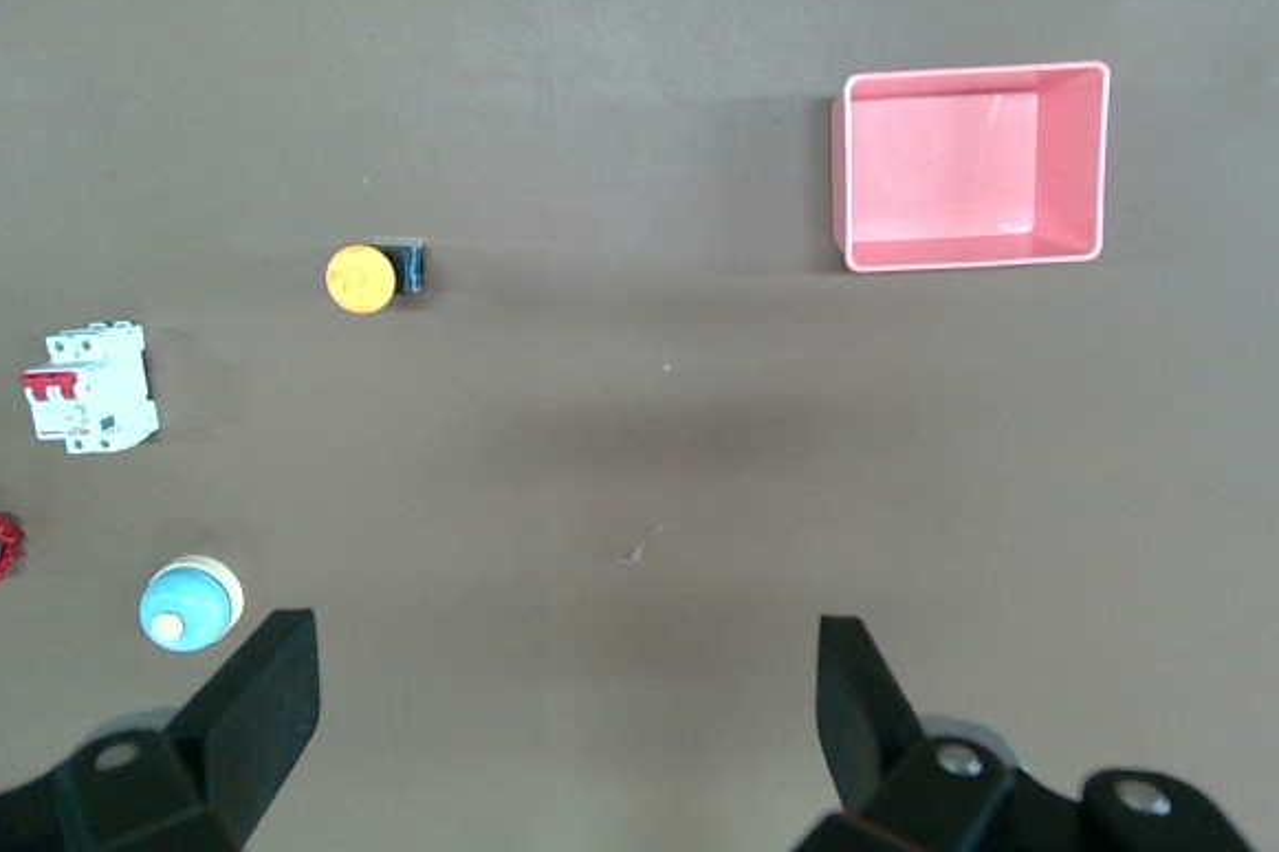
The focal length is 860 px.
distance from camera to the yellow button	479 mm
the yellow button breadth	40 mm
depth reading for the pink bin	536 mm
